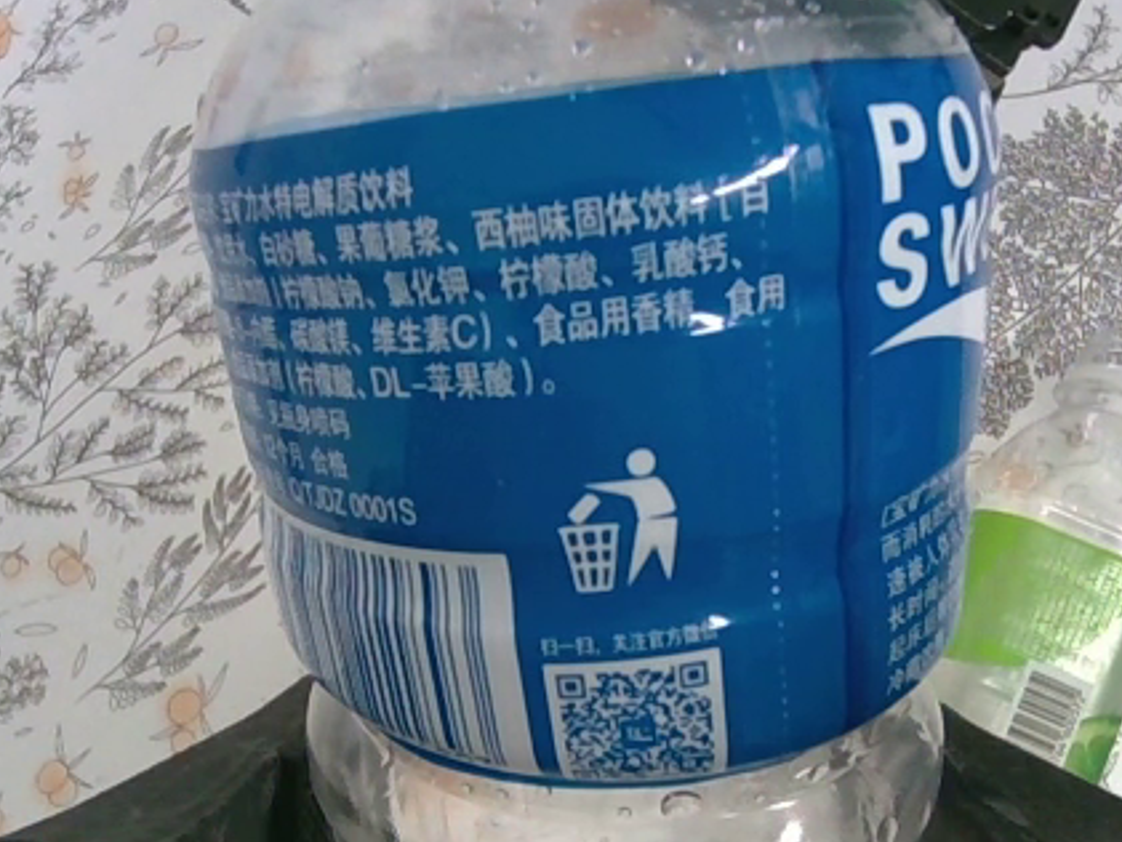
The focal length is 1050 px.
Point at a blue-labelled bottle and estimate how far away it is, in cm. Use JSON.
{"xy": [592, 187], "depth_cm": 6.1}
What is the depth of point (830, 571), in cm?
7.4
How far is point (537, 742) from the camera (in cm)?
7.4
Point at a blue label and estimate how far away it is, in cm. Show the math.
Location: (608, 366)
Edge pixels: (583, 94), (674, 776)
Size in pixels = √((674 - 583)² + (776 - 94)²) = 688 px
True size ≈ 4.6 cm
Depth = focal length × true size / size in pixels = 1050 × 4.6 / 688 = 7.0 cm
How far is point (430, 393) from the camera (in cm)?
6.7
